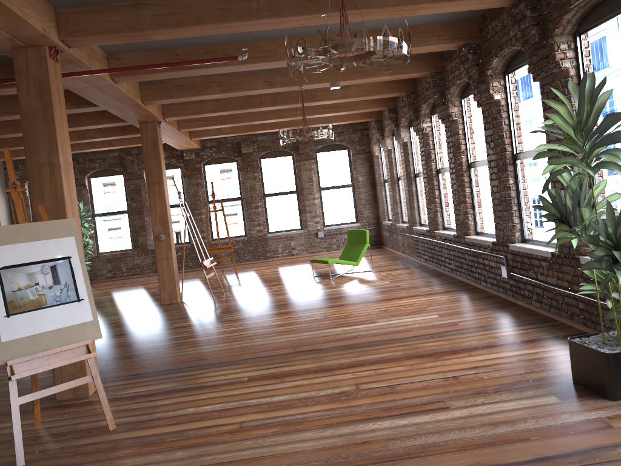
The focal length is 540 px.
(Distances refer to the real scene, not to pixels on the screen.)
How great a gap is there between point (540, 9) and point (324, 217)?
31.8 ft

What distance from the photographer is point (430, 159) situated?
9.27 meters

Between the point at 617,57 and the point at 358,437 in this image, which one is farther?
the point at 617,57

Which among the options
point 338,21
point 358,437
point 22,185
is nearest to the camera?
point 338,21

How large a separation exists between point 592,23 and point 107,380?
17.8 ft

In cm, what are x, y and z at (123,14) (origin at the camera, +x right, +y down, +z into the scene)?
(-163, -169, 468)

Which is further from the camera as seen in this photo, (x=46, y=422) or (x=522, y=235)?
(x=522, y=235)

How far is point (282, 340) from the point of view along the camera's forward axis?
5.87 m

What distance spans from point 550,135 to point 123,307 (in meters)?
7.29

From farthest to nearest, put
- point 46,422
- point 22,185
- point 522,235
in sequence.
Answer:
point 22,185, point 522,235, point 46,422

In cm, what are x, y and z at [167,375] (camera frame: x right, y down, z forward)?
(-135, 158, 507)

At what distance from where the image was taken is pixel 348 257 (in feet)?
33.6

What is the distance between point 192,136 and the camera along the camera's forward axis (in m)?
12.0

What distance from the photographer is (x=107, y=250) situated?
13887mm

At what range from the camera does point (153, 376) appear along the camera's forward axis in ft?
16.7

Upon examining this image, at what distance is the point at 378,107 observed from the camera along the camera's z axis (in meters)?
10.8

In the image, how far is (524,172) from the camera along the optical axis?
6.11 metres

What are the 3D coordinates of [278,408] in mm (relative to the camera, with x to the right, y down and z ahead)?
(-234, 1468, 3948)

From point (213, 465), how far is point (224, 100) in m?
6.86

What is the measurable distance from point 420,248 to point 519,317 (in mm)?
4718

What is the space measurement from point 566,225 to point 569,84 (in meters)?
0.93

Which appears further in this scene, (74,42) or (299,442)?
(74,42)

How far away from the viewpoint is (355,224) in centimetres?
1416
